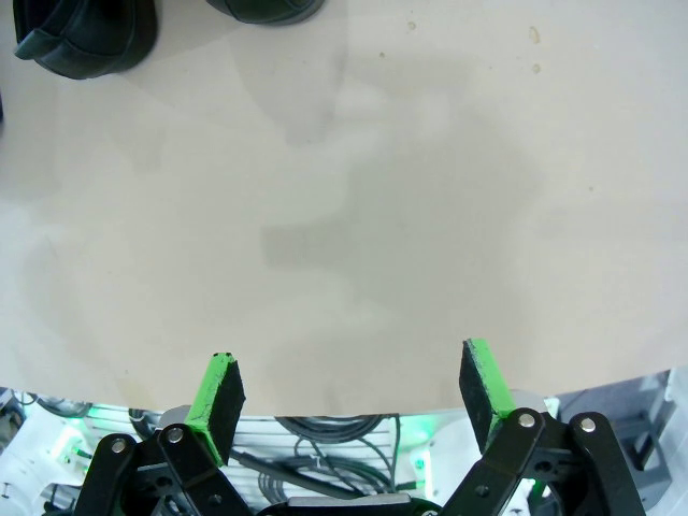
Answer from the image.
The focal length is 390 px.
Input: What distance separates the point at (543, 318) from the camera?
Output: ~27 centimetres
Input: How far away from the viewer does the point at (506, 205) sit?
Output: ~24 centimetres
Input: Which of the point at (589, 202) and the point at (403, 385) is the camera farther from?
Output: the point at (403, 385)
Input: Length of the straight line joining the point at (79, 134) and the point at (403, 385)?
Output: ~33 centimetres
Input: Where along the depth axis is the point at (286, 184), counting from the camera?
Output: ~25 centimetres
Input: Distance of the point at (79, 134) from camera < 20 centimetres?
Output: no
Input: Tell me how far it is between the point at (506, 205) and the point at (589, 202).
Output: ~6 centimetres
